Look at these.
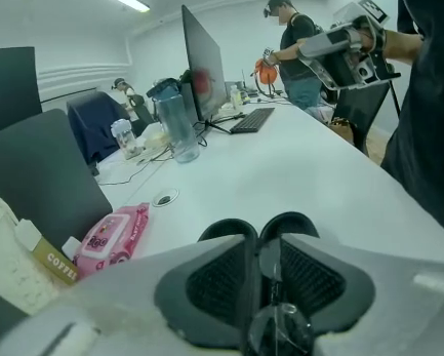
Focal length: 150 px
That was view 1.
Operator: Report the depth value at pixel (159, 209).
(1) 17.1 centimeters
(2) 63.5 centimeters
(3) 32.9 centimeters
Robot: 3
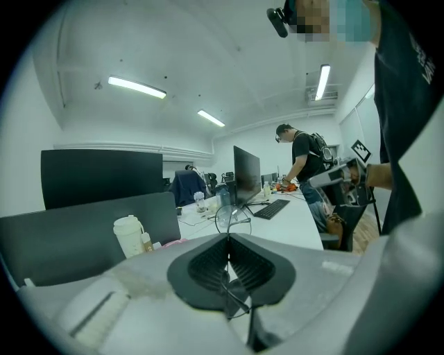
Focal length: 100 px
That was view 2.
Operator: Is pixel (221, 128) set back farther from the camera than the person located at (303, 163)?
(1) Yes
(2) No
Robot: 1
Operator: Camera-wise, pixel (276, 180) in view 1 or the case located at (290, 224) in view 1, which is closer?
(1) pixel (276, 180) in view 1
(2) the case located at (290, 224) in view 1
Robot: 2
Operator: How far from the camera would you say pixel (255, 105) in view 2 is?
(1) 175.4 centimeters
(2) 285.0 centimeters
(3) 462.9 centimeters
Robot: 2
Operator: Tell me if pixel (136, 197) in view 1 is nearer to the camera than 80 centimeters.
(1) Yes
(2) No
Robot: 1
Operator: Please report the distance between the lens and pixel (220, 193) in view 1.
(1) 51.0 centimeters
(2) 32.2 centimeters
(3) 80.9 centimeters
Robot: 2
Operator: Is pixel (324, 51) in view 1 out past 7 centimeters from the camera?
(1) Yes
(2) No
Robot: 1
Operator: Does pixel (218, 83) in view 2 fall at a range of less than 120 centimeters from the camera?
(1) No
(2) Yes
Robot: 1
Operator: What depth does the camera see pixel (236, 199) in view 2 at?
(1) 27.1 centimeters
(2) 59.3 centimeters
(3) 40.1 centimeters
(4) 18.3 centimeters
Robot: 2
